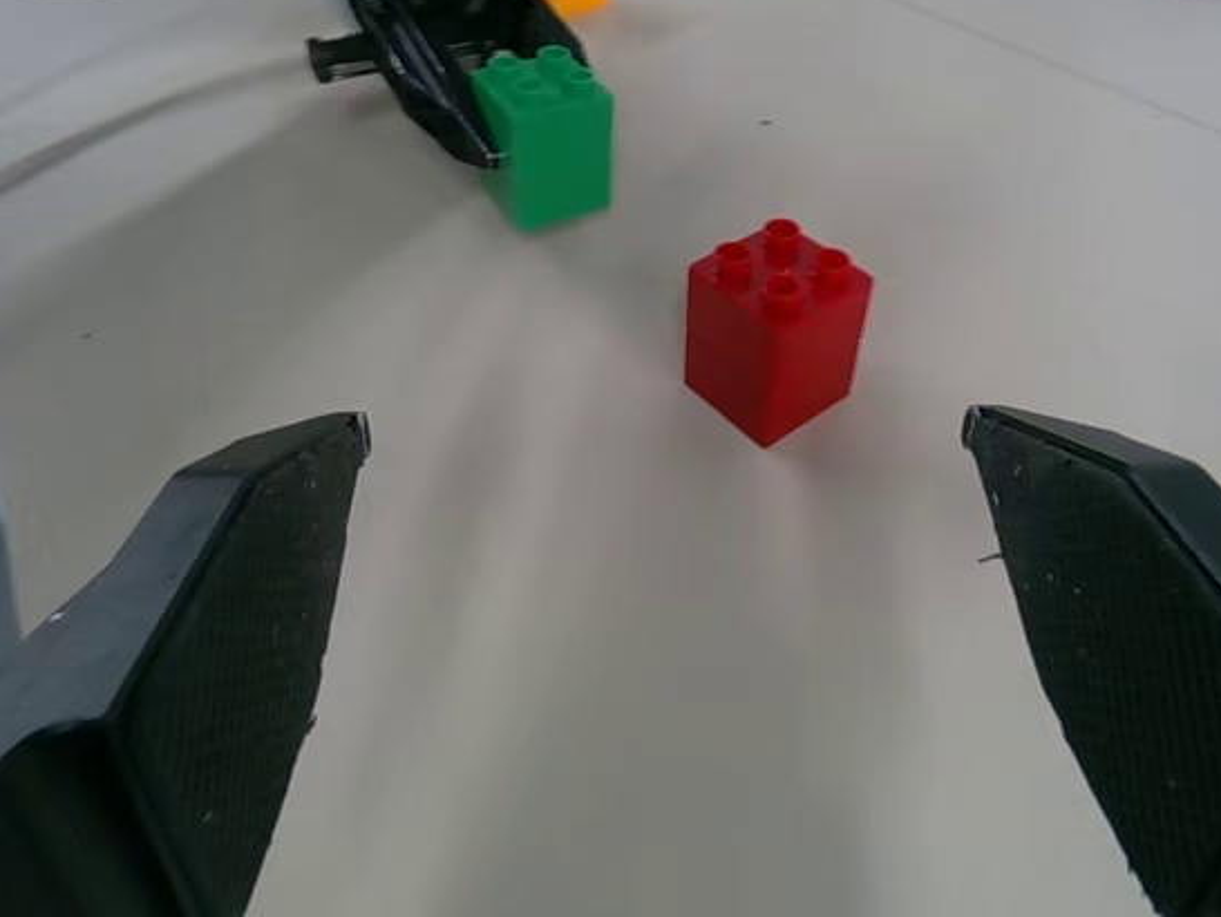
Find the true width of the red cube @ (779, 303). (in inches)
1.9 in
